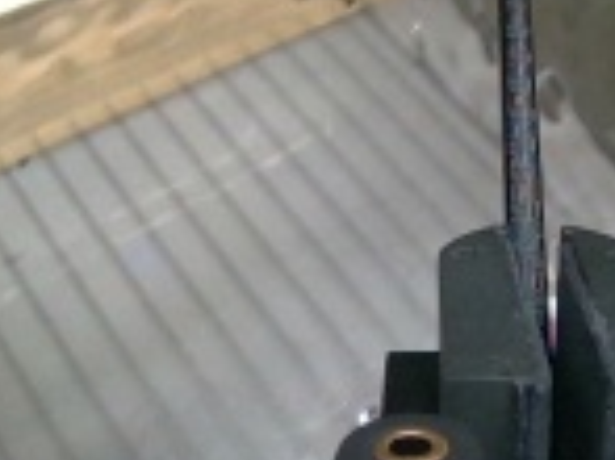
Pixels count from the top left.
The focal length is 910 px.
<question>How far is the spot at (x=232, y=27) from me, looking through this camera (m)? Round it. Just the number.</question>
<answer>0.27</answer>
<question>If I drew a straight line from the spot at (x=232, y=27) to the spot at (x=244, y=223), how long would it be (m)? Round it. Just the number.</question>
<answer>0.07</answer>
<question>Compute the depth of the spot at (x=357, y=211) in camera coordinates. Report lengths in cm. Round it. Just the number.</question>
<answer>23</answer>
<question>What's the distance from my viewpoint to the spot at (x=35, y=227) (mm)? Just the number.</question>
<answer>237</answer>
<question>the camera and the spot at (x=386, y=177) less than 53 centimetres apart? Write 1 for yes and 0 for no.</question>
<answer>1</answer>
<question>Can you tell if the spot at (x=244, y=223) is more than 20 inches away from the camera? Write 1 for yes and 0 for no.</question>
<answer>0</answer>
